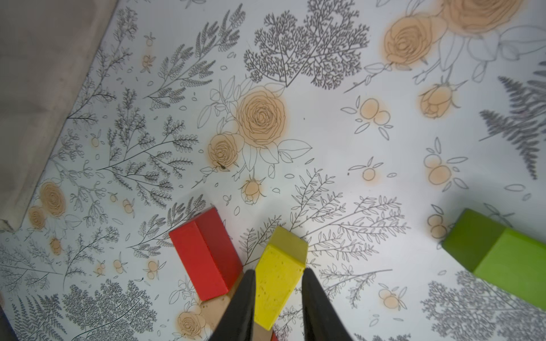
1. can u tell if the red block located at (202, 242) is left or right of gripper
left
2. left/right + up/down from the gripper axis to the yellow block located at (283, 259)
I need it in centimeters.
0.5 centimeters right, 2.1 centimeters down
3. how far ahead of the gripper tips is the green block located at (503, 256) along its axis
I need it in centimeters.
about 0.8 centimeters
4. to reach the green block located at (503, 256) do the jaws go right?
yes
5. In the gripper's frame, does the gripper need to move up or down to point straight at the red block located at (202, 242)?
down
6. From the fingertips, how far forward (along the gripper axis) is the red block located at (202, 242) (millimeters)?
about 43 millimeters
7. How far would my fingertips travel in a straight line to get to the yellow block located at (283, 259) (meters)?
about 0.035 meters
